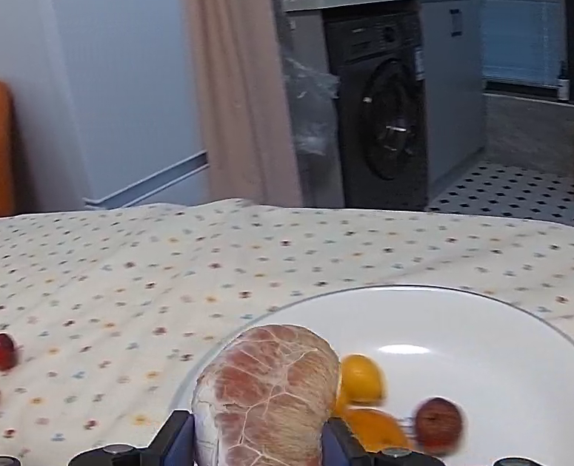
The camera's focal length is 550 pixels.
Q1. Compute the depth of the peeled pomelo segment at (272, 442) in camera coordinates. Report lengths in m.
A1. around 0.127 meters

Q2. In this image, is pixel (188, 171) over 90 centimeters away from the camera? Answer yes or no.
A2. yes

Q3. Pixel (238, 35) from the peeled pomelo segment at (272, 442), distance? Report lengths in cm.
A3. around 124.3 centimeters

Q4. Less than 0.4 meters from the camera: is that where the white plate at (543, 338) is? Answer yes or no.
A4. yes

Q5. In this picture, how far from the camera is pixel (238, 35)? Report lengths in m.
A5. around 1.251 meters

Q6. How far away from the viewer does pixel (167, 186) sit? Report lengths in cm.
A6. around 123.2 centimeters

